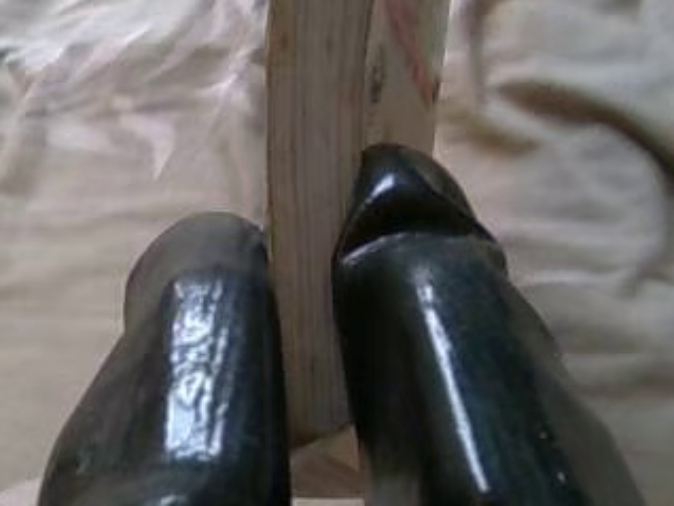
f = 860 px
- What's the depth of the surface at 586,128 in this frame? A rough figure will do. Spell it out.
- thirty centimetres
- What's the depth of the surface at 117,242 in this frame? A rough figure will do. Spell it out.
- thirty-one centimetres
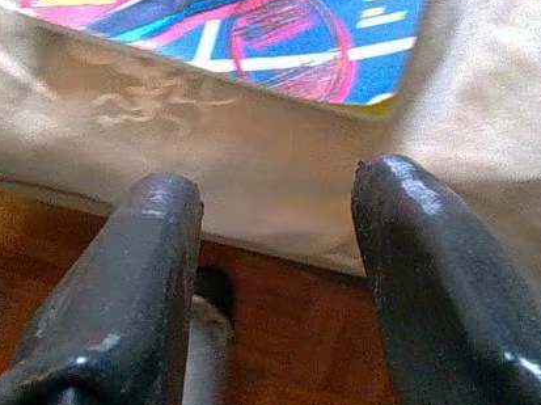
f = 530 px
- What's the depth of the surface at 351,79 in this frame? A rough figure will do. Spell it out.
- twenty centimetres
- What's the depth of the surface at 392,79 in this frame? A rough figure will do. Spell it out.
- twenty centimetres
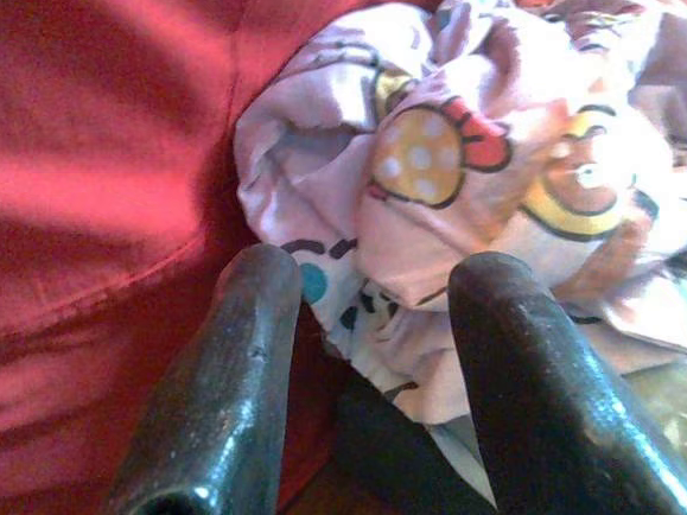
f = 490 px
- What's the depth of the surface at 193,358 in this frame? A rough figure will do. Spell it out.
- six centimetres
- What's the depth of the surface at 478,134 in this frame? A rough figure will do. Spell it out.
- twenty-seven centimetres
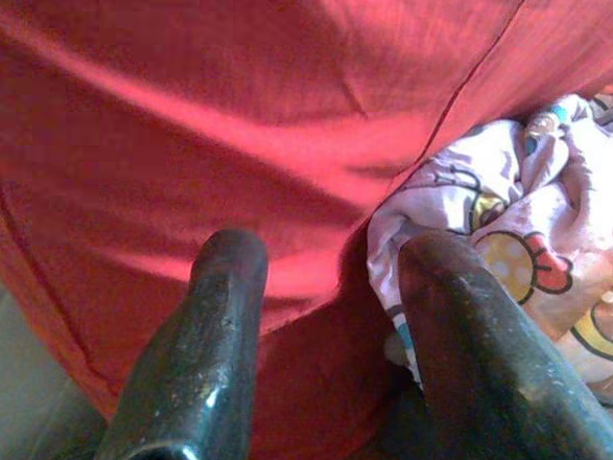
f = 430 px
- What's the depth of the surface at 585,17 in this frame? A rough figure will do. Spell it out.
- thirty-two centimetres
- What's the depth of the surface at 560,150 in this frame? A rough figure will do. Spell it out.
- forty-four centimetres
